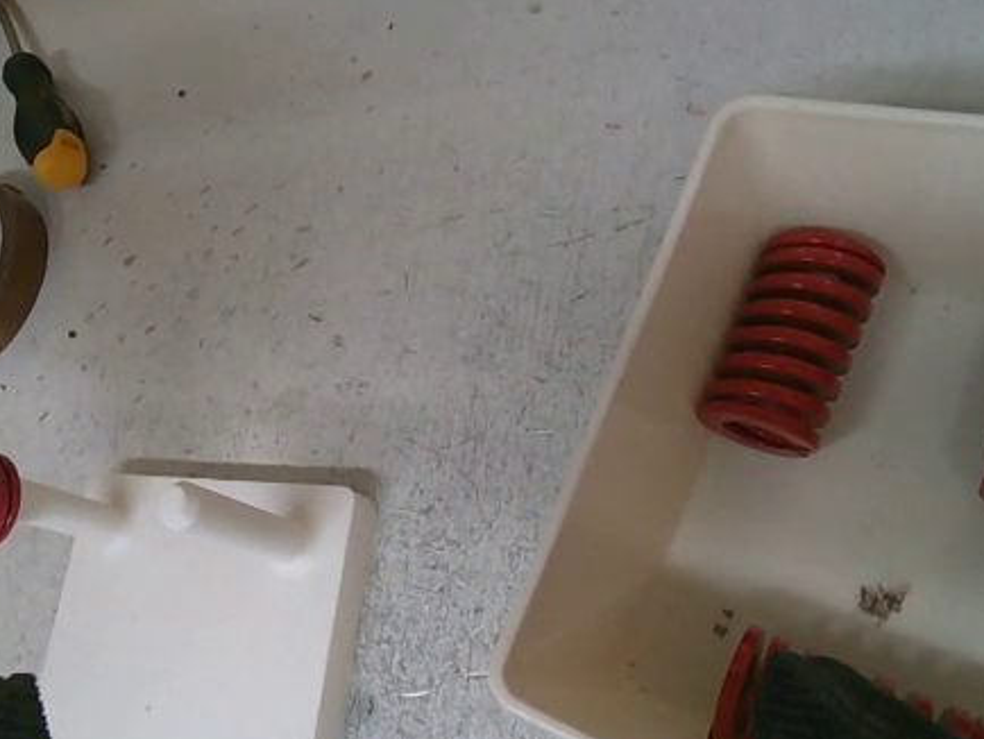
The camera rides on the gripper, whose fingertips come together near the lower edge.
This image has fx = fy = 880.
The gap from the gripper tips to the screwdriver is around 0.38 metres.
The gap from the gripper tips to the red spring at column 806, row 307 is around 0.17 metres.
